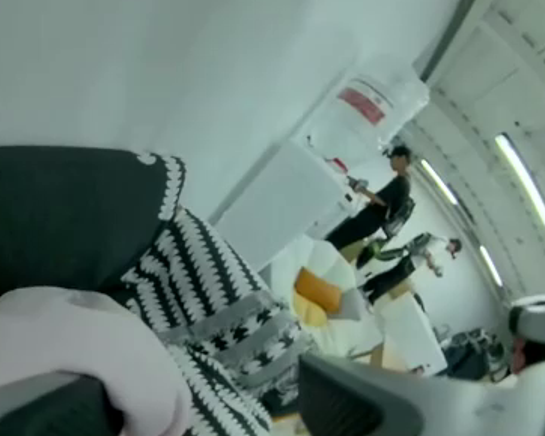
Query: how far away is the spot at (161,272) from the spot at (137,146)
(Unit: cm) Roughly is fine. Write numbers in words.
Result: Thirty centimetres
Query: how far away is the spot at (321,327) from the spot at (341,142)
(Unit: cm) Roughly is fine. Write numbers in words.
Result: One hundred twenty centimetres
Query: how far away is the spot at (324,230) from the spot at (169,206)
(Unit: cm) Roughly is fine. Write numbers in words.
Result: One hundred eighty-three centimetres
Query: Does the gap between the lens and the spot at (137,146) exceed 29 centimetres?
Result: Yep
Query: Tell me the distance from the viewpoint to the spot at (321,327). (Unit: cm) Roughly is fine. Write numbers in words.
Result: One hundred fifty centimetres
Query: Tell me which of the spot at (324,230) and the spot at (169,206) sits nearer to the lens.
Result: The spot at (169,206)
